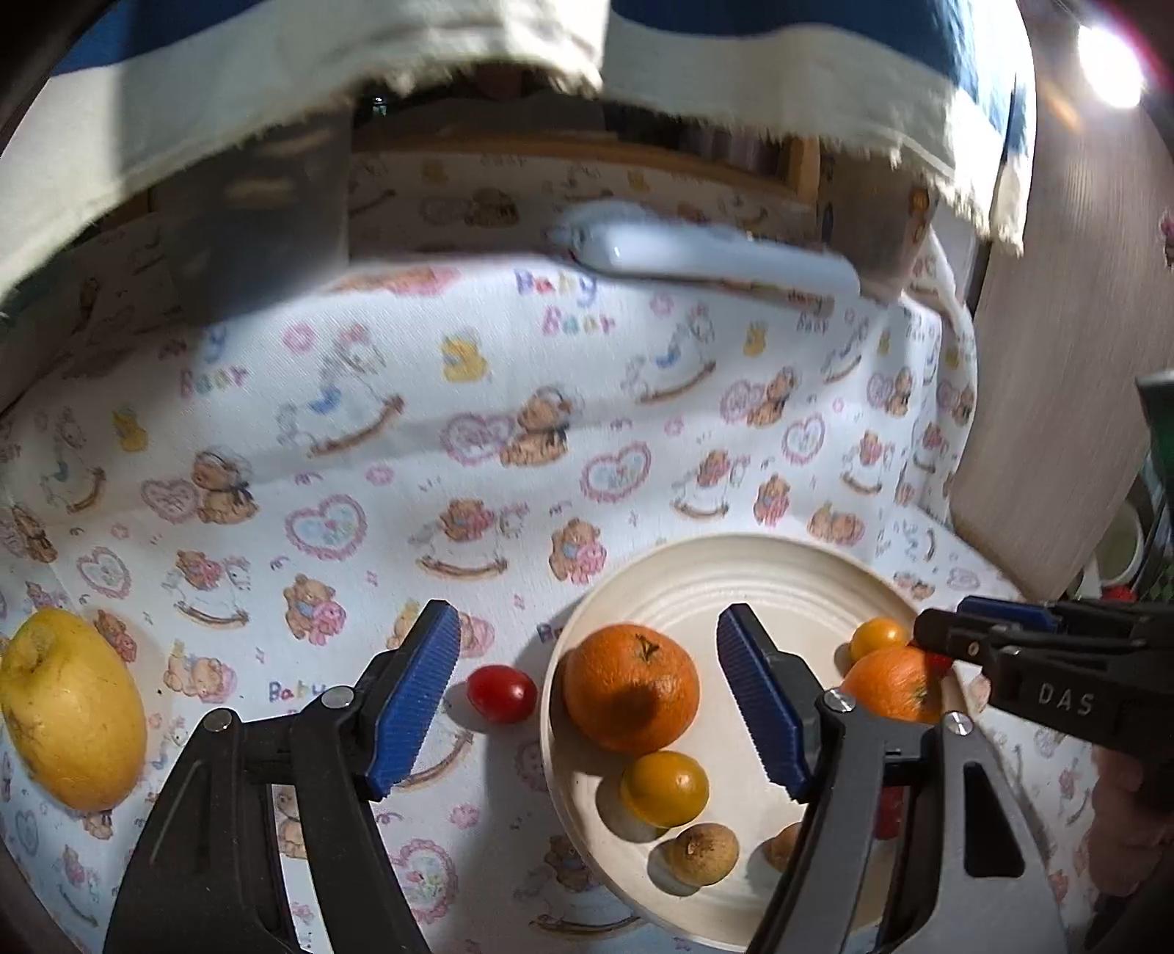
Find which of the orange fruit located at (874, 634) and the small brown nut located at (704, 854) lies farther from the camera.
orange fruit
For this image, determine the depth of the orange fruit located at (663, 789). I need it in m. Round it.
0.12
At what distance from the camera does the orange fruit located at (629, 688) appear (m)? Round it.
0.14
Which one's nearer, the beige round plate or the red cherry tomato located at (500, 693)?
red cherry tomato
